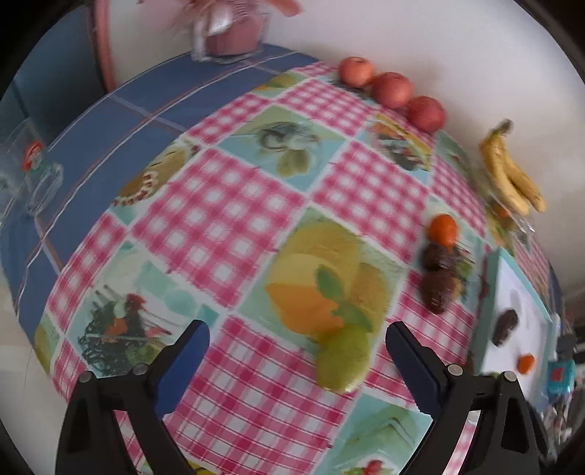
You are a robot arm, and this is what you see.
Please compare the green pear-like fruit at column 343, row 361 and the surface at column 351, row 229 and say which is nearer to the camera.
green pear-like fruit at column 343, row 361
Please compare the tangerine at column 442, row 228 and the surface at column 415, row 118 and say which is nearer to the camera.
tangerine at column 442, row 228
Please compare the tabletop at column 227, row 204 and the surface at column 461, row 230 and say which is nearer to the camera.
tabletop at column 227, row 204
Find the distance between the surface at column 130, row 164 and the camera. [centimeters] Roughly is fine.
19
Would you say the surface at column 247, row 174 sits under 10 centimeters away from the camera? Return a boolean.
false
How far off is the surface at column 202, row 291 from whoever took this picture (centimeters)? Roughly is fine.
17
